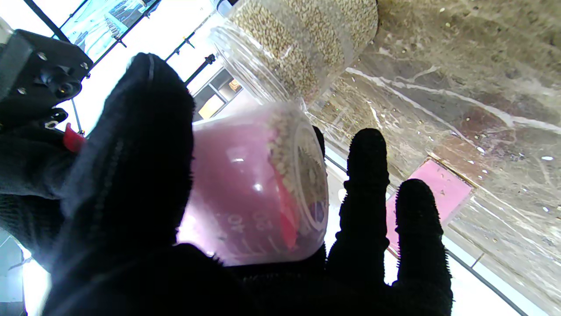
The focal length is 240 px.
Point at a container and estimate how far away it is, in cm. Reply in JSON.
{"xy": [289, 42], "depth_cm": 13.1}
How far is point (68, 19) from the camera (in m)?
1.906
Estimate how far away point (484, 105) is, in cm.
14.9
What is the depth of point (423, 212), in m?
0.121
